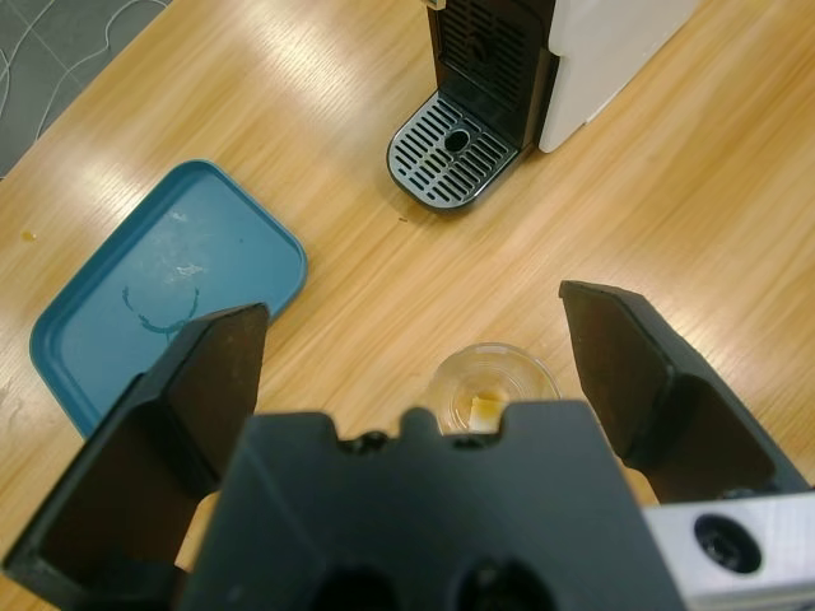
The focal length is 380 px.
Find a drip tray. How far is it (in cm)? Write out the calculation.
Location: (446, 155)
Edge pixels: (415, 198), (475, 120)
Span in the image = √((475 - 415)² + (198 - 120)²) = 98 px
True span ≈ 7.4 cm
Distance = focal length · true span / span in the image = 380 · 7.4 / 98 = 28.7 cm
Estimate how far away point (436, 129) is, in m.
0.288
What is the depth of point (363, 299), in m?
0.303
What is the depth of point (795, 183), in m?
0.266
